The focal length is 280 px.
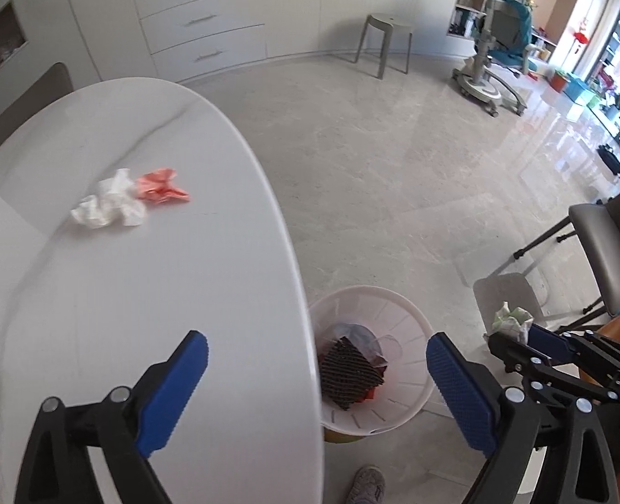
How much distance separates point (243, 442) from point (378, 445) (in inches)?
32.80

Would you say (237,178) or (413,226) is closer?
(237,178)

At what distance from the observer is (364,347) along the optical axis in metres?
0.621

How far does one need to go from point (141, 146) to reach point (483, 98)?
2.180m

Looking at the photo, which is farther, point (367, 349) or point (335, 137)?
point (335, 137)

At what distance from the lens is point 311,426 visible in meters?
0.189

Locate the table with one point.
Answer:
(115,294)

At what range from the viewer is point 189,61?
4.942ft

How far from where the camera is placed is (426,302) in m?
1.007

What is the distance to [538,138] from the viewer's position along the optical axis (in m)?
1.563

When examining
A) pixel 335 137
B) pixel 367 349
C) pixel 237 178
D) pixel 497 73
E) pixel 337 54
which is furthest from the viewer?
pixel 497 73

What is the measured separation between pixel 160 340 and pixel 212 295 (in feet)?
0.208

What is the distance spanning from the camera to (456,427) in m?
0.790

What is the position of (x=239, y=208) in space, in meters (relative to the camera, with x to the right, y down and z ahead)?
(-0.070, -0.044, 0.272)

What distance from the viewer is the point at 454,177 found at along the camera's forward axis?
1290 mm

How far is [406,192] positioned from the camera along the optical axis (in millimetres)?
1232

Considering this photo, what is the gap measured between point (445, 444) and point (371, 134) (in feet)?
4.848

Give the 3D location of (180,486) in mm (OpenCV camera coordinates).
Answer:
(-112, 196, 158)
